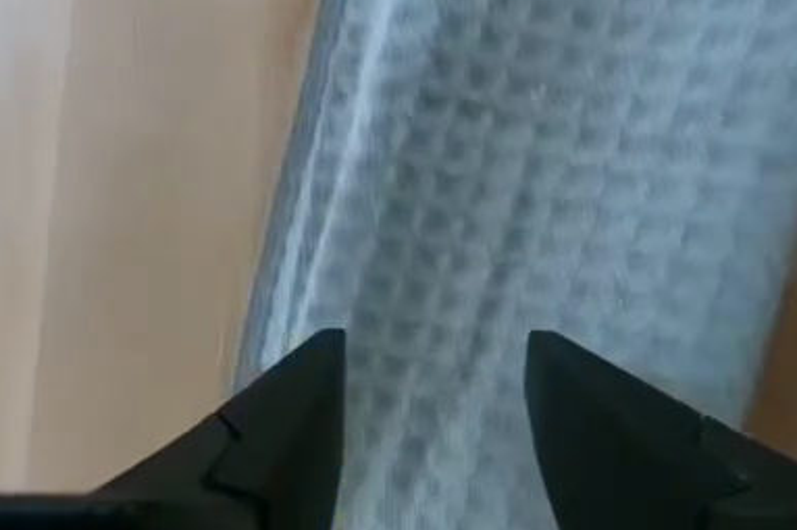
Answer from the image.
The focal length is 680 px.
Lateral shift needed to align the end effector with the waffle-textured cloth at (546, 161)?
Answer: Right by 2.0 centimetres
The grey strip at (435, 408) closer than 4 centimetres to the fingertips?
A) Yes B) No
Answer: A
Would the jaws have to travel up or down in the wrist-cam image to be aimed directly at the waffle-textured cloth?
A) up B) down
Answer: A
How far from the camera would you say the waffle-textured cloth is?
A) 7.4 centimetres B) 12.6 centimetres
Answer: B
